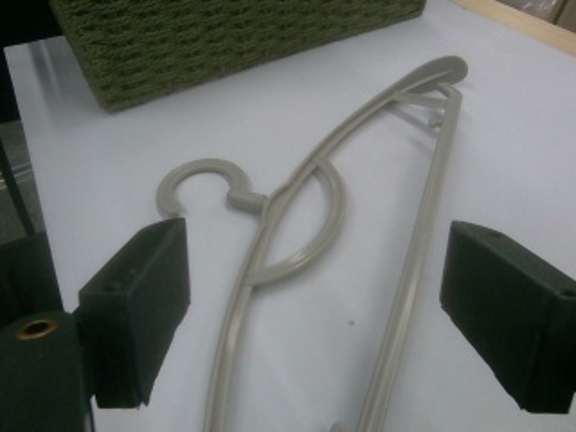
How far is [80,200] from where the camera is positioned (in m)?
0.278

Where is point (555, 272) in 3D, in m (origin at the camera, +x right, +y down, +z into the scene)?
(0.051, 0.011, 0.075)

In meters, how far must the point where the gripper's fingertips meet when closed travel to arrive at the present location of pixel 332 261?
0.136

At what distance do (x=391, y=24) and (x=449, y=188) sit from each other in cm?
25.7

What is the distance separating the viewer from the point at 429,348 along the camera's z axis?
0.209 metres

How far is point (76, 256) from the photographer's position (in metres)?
0.248

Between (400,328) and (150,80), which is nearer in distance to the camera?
(400,328)

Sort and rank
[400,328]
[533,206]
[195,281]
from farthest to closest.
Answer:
1. [533,206]
2. [195,281]
3. [400,328]

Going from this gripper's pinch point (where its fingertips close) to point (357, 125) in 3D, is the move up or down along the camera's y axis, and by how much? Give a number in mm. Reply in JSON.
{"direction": "up", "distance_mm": 82}

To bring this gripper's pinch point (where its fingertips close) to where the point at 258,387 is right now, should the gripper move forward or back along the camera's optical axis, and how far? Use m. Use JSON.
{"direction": "forward", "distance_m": 0.085}

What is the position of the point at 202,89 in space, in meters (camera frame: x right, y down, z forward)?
(-0.081, -0.119, 0.366)

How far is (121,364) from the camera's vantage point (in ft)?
0.223

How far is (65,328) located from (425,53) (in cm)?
43.1

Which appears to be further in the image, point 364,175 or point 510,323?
point 364,175

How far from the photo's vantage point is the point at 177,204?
0.272 meters

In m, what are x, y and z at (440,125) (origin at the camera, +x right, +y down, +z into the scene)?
(0.121, -0.072, 0.314)

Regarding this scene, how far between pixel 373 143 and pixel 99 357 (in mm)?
282

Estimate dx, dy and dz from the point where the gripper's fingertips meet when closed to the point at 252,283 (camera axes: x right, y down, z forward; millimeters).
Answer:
(-27, 33, 114)

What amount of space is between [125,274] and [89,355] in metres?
0.015

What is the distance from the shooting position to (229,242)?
0.838 ft

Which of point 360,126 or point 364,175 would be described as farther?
point 360,126

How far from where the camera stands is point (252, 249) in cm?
24.2

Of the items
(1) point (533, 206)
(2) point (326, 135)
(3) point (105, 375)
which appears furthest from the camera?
(2) point (326, 135)

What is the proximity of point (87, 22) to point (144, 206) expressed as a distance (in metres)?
0.147

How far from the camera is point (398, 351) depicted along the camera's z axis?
197mm

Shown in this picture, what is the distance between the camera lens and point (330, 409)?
190 millimetres

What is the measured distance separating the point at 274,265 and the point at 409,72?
22.4 centimetres
